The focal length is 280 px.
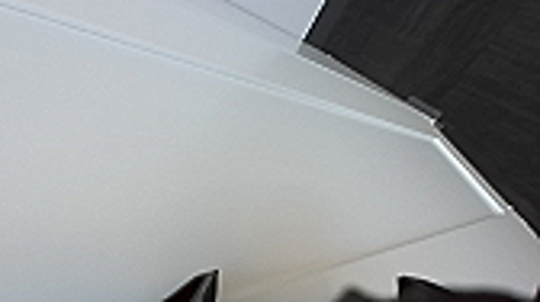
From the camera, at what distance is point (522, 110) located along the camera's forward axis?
0.662 meters

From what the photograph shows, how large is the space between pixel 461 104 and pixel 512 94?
0.345 ft

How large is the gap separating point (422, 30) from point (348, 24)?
27.2cm

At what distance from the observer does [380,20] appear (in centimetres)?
94.2

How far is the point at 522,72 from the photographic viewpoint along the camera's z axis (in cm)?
66.8

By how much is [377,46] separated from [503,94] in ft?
1.278

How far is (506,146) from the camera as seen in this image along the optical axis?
67.7cm

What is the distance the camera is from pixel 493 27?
717mm

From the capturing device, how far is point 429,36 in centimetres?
82.7

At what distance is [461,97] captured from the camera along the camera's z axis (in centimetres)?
75.4

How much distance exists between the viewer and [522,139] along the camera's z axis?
65.8cm

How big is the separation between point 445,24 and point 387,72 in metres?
0.194

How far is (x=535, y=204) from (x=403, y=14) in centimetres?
63.7

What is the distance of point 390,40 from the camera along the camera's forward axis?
35.85 inches

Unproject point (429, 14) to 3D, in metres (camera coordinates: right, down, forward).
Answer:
(0.498, -0.416, 0.833)

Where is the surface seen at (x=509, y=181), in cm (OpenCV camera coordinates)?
(59.3, 6.7, 66.8)

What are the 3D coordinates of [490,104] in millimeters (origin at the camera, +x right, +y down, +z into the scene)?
(579, -125, 708)
